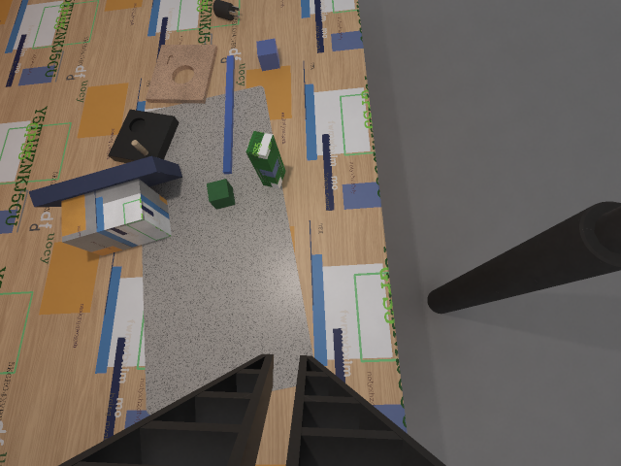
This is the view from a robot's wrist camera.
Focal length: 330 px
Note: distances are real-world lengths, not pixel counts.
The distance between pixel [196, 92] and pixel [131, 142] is 139 mm.
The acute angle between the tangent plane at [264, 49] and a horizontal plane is 0 degrees.
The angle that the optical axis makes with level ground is 71 degrees.
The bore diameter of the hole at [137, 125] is 29 mm.
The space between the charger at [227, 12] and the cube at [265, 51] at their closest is 97 mm.
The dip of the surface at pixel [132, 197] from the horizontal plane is 0 degrees.
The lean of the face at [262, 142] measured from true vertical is 90 degrees.
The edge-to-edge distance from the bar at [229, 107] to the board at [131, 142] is 84 mm.
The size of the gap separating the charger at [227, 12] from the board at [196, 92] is 63 mm.
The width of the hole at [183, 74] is 41 mm.
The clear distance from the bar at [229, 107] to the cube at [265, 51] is 49 mm.
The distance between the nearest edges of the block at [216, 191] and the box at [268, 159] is 48 mm.
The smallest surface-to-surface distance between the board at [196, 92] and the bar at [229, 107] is 25 mm.
